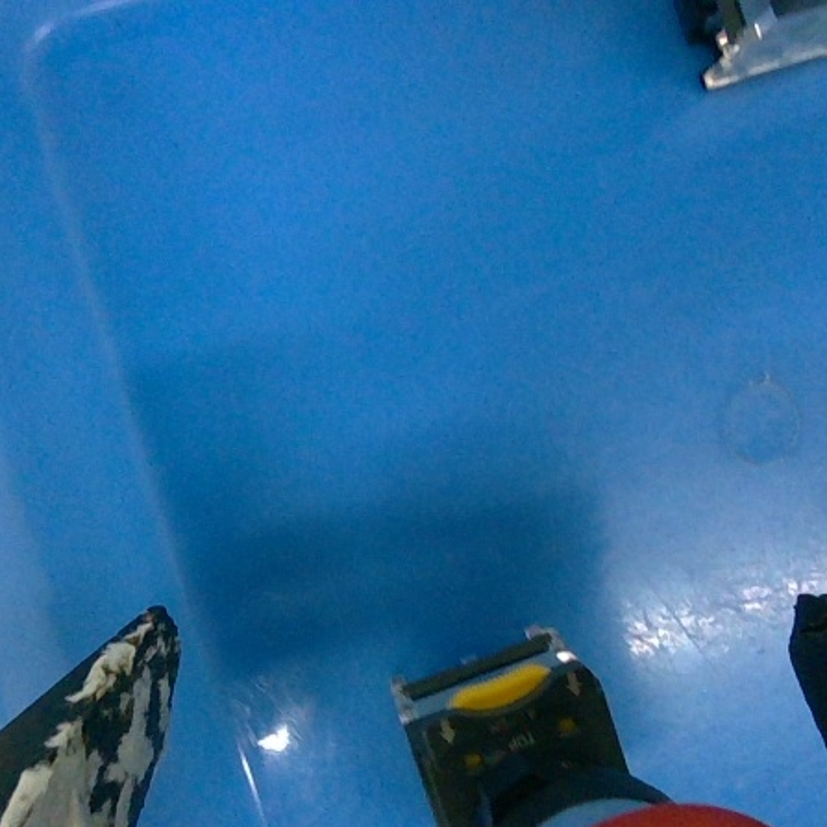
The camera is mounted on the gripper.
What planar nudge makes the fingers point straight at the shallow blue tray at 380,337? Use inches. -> Correction is 0.7 inches left and 0.8 inches up.
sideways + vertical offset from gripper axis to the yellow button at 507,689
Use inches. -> Slide 0.1 inches right and 0.5 inches down.
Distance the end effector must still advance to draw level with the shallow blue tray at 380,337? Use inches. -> 2.2 inches or so.
